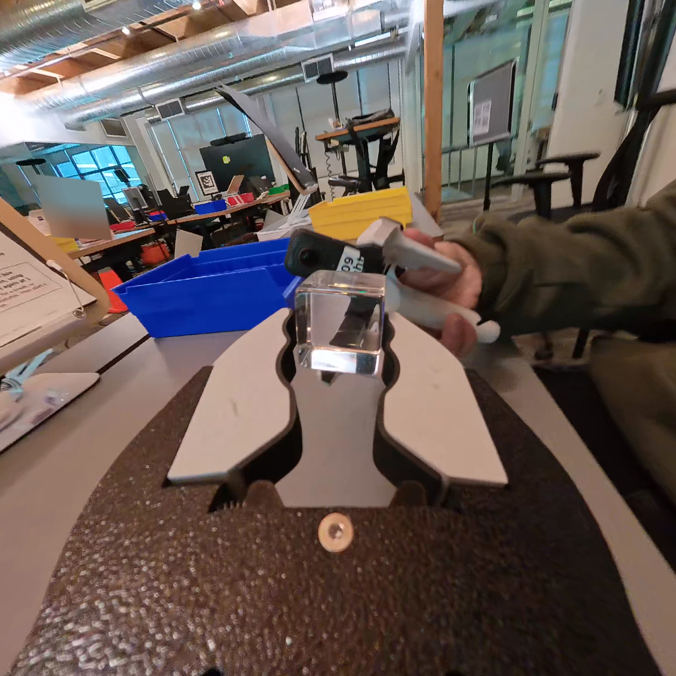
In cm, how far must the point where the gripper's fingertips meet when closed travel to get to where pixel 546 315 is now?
25.6

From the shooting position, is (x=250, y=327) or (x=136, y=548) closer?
(x=136, y=548)

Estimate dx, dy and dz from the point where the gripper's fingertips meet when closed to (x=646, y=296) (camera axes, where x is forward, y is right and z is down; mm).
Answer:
(131, 299, -30)

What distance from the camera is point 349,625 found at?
1.56 inches

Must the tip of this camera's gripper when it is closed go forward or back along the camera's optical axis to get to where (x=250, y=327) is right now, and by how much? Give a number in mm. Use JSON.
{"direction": "forward", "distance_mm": 332}

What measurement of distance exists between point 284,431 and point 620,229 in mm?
380

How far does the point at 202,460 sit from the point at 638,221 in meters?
0.42

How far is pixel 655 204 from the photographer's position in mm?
283

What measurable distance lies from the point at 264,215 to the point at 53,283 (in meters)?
4.56

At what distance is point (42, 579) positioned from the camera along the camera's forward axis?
0.644ft

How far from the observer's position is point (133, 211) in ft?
14.62

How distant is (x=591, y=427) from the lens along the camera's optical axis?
231 millimetres

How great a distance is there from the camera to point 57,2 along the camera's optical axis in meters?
2.73

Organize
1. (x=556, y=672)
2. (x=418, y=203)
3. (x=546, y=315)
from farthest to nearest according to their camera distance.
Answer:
1. (x=418, y=203)
2. (x=546, y=315)
3. (x=556, y=672)

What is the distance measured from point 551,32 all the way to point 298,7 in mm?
3491

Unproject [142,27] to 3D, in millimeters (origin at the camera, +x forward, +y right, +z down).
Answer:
(3903, -2691, -4271)

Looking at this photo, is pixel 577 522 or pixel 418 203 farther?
pixel 418 203

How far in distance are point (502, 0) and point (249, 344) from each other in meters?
6.09

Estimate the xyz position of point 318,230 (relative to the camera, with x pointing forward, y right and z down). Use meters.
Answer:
(0.847, -0.057, -0.321)

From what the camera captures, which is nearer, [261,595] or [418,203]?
[261,595]

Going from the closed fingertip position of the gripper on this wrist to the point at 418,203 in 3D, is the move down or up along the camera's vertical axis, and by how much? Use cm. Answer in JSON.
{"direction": "up", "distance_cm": 55.5}

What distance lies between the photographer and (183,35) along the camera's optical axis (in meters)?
4.49

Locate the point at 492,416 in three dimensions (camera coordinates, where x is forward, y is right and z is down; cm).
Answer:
(7.6, 4.1, 2.1)

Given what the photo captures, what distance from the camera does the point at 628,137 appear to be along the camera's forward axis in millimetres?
759

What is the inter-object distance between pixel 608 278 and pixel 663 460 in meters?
0.18

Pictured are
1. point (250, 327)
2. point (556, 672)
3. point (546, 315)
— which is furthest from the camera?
point (250, 327)

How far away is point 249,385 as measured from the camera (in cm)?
8.5
